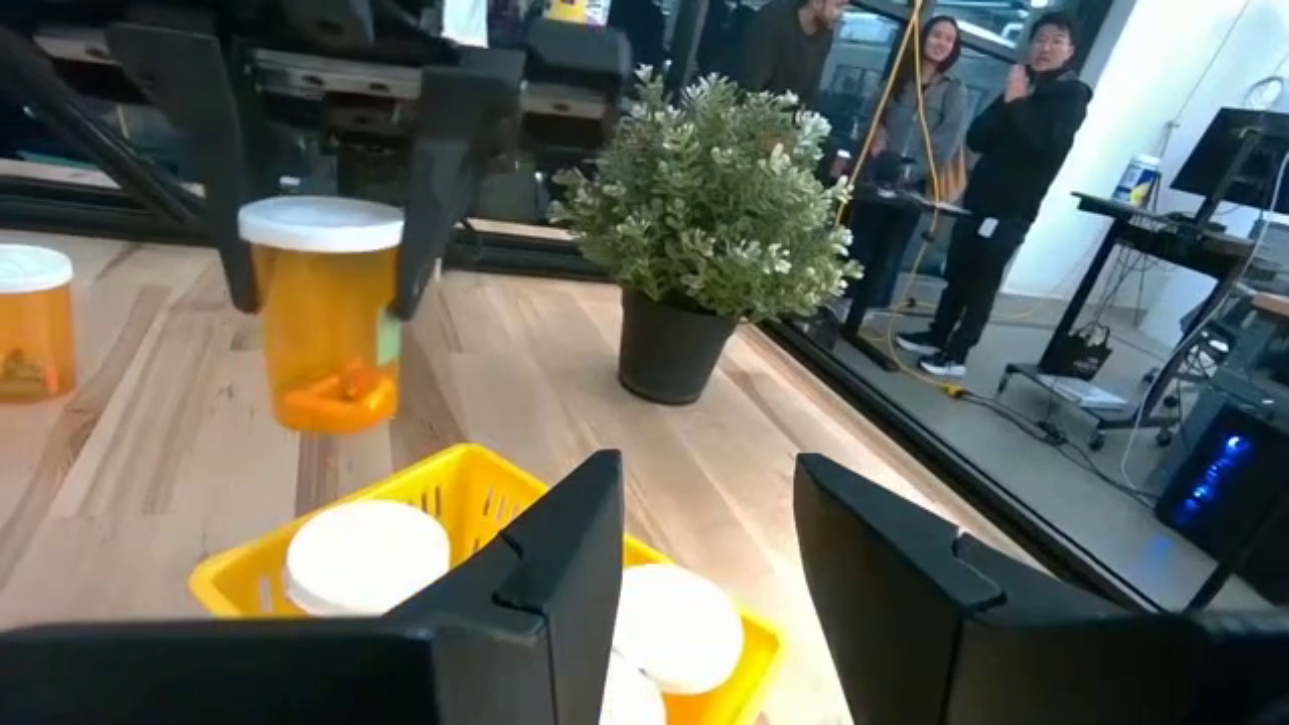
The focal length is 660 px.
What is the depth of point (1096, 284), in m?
3.09
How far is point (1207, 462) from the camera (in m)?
2.29
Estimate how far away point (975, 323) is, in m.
2.90
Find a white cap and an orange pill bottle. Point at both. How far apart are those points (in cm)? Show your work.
White cap: pixel (333, 224), depth ≈ 18.3 cm
Orange pill bottle: pixel (37, 351), depth ≈ 31.0 cm
Gap in the image plane ≈ 20.9 cm
Depth gap = 31.0 − 18.3 = 12.7 cm
Total distance = √(gap in the image plane² + depth gap²) = √(20.9² + 12.7²) = 24.5 cm
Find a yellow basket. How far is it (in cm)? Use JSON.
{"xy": [464, 484], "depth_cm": 26.8}
